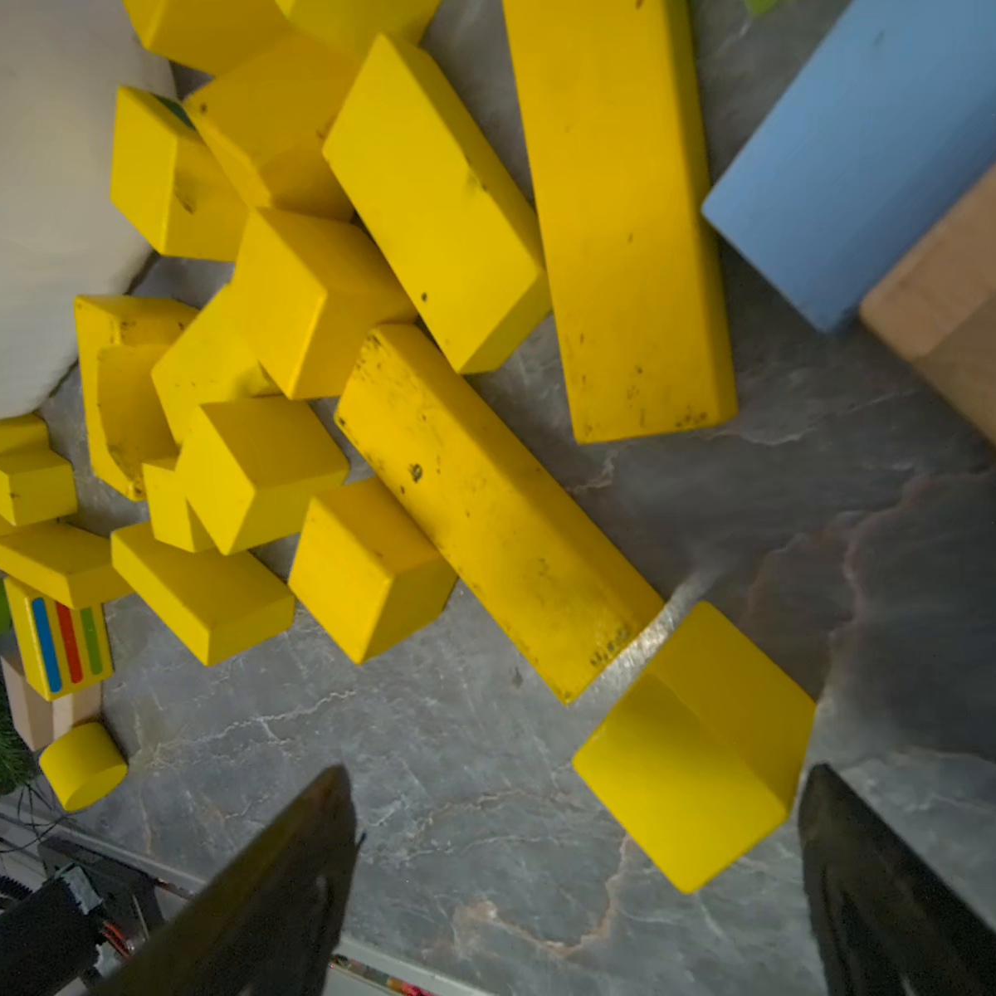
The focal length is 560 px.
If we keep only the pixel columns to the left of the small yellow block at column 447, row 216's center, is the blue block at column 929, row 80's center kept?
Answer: No
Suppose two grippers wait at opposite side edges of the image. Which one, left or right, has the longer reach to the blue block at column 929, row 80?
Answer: Left
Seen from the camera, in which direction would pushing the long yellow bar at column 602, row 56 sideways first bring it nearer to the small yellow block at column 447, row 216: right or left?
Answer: Left
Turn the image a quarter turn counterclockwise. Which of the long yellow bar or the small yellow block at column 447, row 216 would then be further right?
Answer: The small yellow block
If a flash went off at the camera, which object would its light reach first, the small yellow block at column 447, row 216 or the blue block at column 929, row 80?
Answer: The blue block
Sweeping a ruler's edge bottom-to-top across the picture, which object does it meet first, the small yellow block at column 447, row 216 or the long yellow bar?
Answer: The small yellow block
